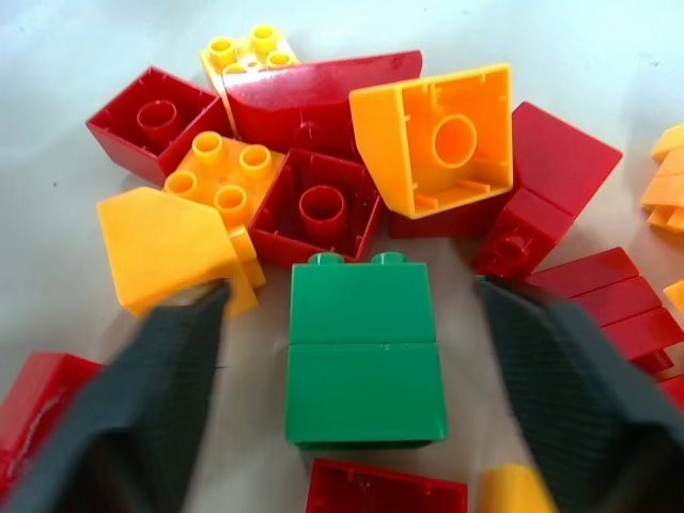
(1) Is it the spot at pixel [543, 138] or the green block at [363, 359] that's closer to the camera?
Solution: the green block at [363, 359]
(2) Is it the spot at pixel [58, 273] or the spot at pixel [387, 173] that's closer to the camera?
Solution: the spot at pixel [387, 173]
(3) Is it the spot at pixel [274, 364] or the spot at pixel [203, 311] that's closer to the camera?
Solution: the spot at pixel [203, 311]
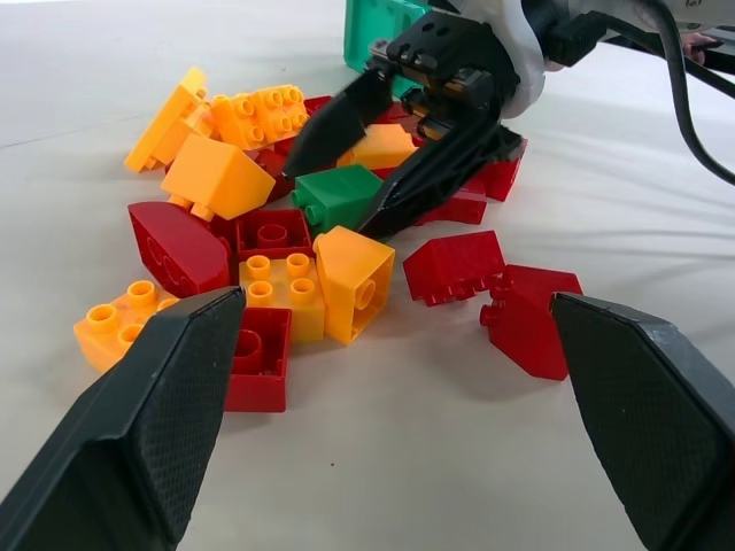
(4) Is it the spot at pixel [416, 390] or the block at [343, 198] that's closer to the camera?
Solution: the spot at pixel [416, 390]
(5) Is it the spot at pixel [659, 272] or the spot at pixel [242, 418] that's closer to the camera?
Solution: the spot at pixel [242, 418]
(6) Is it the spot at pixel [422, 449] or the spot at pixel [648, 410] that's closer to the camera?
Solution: the spot at pixel [648, 410]
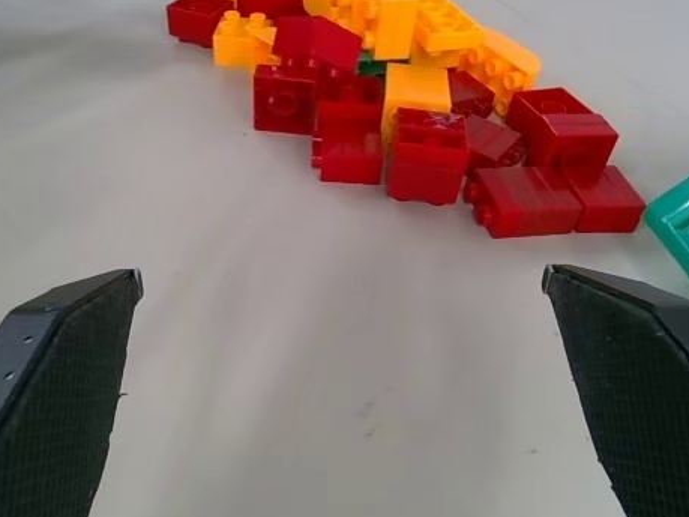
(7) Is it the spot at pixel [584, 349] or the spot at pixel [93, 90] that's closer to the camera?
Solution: the spot at pixel [584, 349]
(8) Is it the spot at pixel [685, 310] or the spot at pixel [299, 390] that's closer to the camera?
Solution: the spot at pixel [685, 310]
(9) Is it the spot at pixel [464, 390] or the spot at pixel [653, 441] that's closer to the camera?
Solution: the spot at pixel [653, 441]
